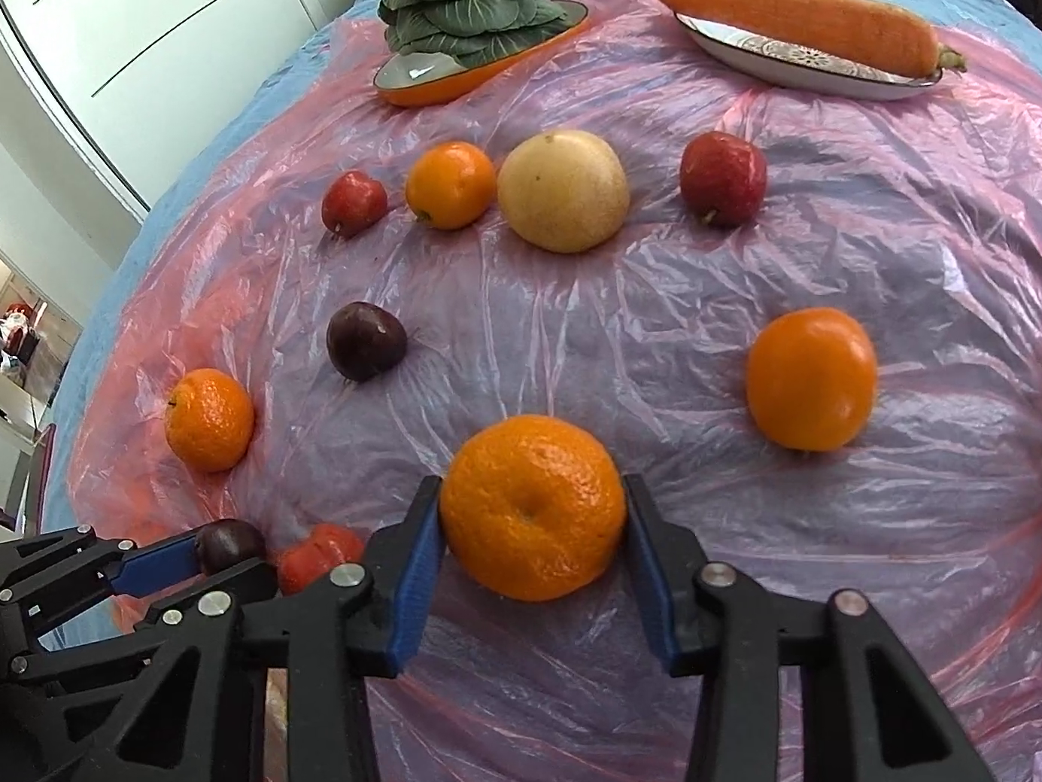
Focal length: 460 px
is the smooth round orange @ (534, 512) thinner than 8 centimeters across yes
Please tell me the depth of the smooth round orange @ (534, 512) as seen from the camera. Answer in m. 0.095 meters
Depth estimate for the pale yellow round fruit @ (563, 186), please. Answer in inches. 6.1 inches
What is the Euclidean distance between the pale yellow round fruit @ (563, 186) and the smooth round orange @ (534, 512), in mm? 113 millimeters
